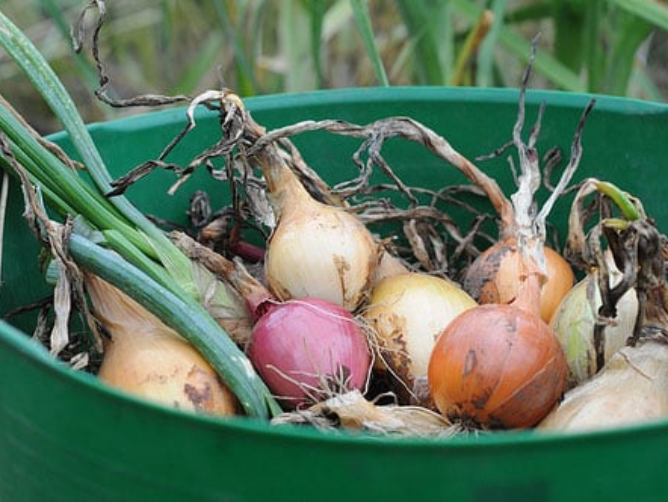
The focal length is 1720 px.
Q: Depth estimate for the harvested onion located at (310, 235), please. (Unit: centimeters) A rough figure will do. Answer in JSON.
A: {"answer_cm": 96}
Q: Find the real distance, not the image one, between the harvested onion located at (310, 235) and the curled dry stalk located at (55, 245). (Unit: centimeters) A rough figure will do. Answer in JSON.
A: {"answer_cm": 15}
Q: Looking at this photo, what's the depth of the orange-skinned onion located at (496, 368) in centimeters? A rough figure will do. Answer in JSON.
A: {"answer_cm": 85}
Q: Report the depth value at the curled dry stalk located at (55, 245). (Unit: centimeters) A rough figure will do. Answer in JSON.
A: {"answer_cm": 88}
Q: Depth of the surface at (157, 186) from the viewer in centimeters? A rough figure will do. Answer in JSON.
A: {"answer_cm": 108}
